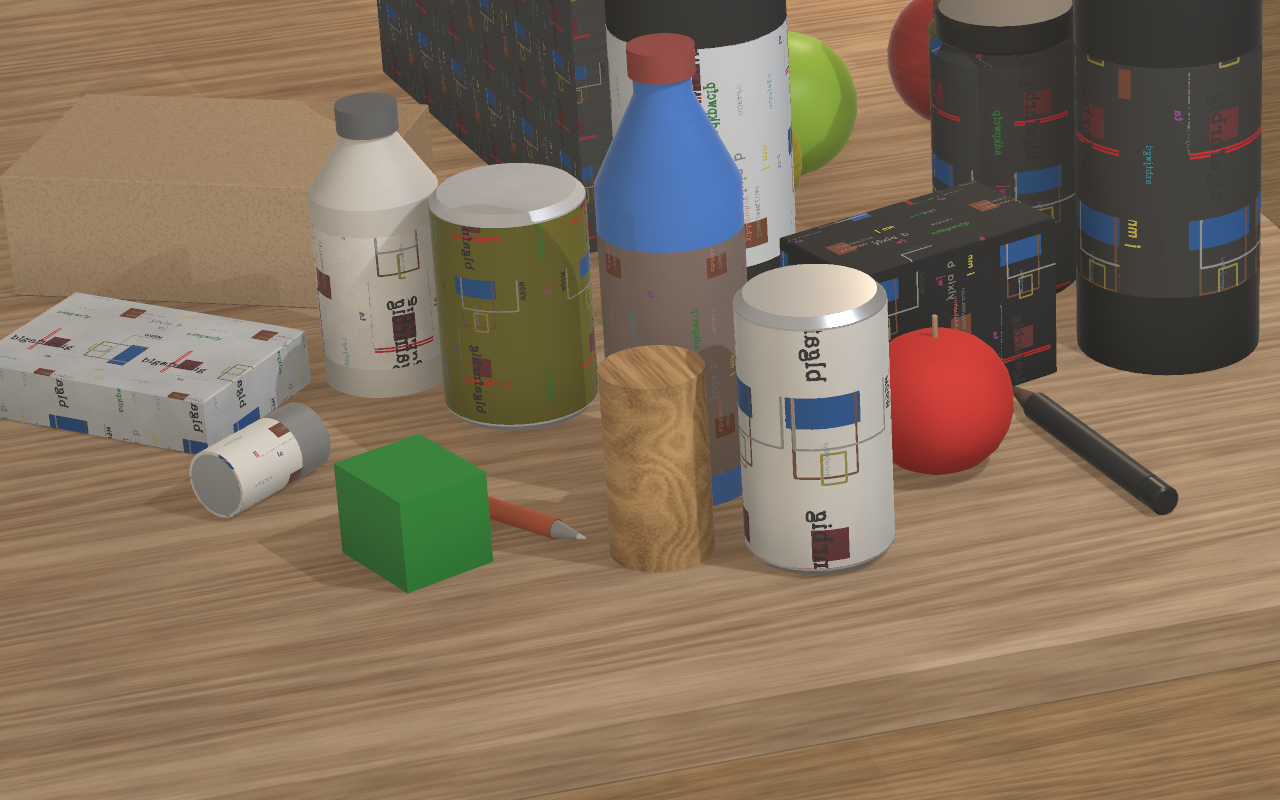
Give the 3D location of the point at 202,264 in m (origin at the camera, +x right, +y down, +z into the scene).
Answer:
(-0.224, -0.069, 1.995)

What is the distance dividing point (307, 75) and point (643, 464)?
70.3cm

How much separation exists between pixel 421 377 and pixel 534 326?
93 mm

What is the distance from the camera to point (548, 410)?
6.025 ft

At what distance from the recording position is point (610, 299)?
68.09 inches

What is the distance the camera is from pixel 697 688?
63.11 inches

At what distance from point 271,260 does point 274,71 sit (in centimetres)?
36.4

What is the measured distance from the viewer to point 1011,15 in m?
1.90

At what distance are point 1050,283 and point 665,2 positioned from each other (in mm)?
226

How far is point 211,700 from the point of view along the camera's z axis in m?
1.62

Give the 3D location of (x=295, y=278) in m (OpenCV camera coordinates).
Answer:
(-0.176, -0.062, 1.986)

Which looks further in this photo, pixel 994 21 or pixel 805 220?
pixel 805 220

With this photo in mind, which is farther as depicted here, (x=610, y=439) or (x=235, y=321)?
(x=235, y=321)

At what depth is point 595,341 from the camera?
1859mm

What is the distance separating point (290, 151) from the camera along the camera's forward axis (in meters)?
2.01

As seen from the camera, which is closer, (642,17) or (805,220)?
(642,17)

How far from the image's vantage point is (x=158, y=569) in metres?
1.73
